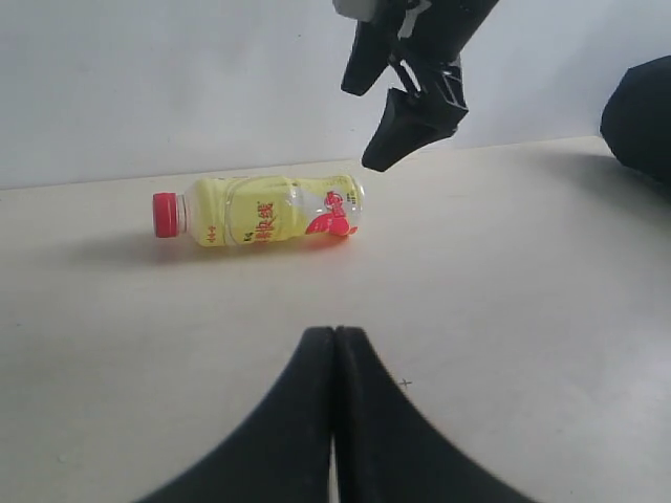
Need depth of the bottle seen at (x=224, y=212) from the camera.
approx. 46.3 centimetres
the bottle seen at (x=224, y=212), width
approx. 6.2 centimetres
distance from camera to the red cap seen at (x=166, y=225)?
approx. 45.9 centimetres
